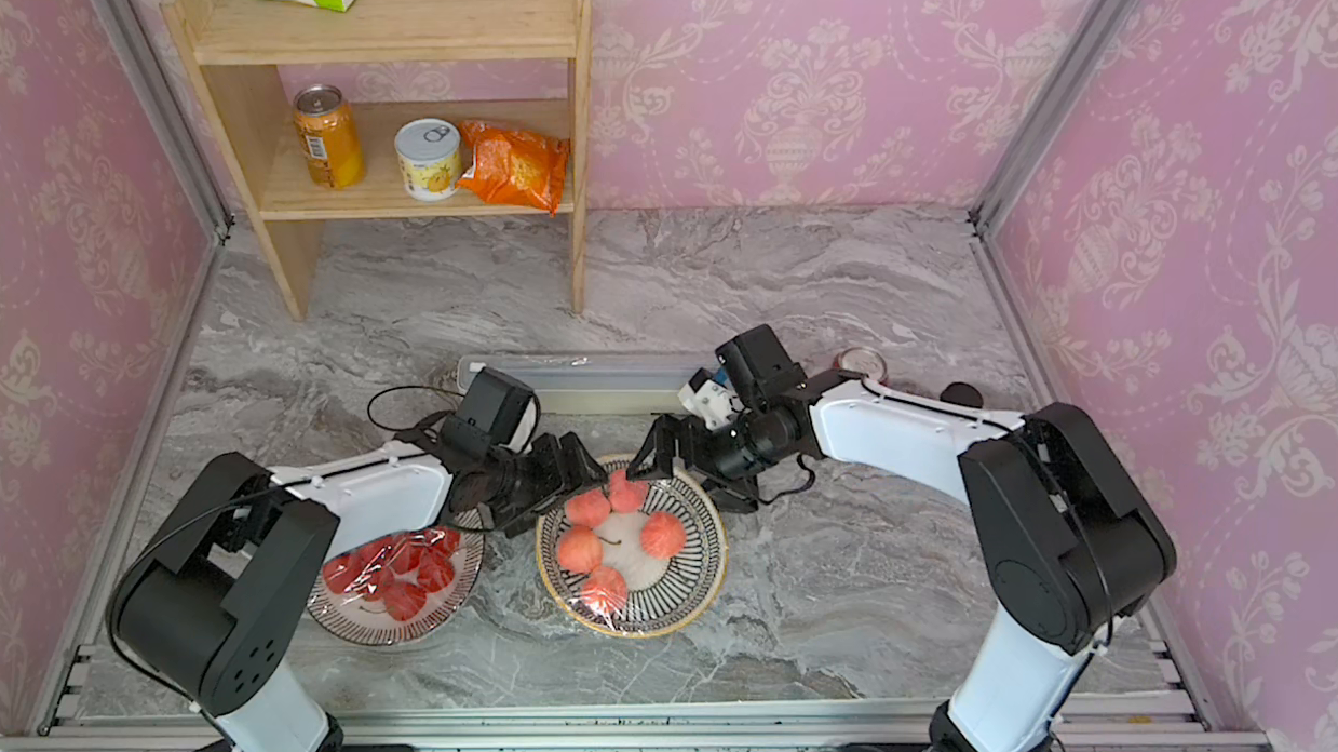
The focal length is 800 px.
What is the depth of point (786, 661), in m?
0.826
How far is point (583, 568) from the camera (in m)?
0.843
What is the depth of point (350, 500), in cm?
54.4
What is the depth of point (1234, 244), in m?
0.823
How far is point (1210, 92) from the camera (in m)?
0.843
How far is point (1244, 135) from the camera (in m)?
0.805
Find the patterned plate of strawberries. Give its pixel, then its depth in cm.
(394, 591), 83.7 cm
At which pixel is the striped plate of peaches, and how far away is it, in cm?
(633, 556), 88.8 cm
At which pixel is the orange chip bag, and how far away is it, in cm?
(503, 166), 92.2 cm
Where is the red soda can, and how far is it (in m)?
(856, 358), 0.928 m
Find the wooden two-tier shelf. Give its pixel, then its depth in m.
(237, 16), 0.821 m
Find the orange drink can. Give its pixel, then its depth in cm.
(328, 126), 88.1 cm
